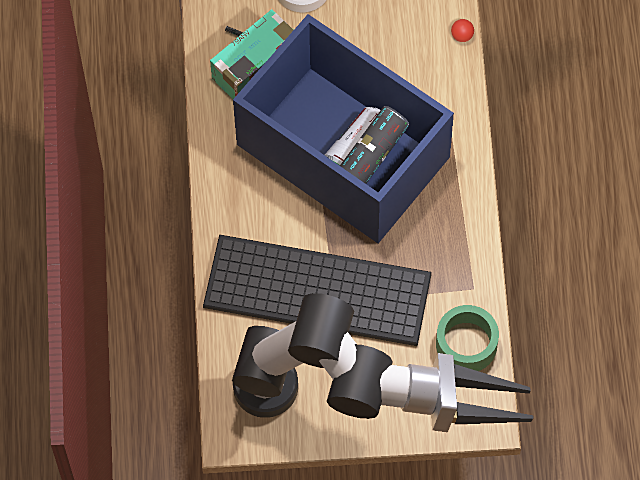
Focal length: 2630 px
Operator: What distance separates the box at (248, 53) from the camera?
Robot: 4.44 m
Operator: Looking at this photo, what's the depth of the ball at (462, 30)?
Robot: 4.49 m
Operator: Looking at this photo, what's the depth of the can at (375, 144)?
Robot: 4.31 m
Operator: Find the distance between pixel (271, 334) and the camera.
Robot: 4.14 m
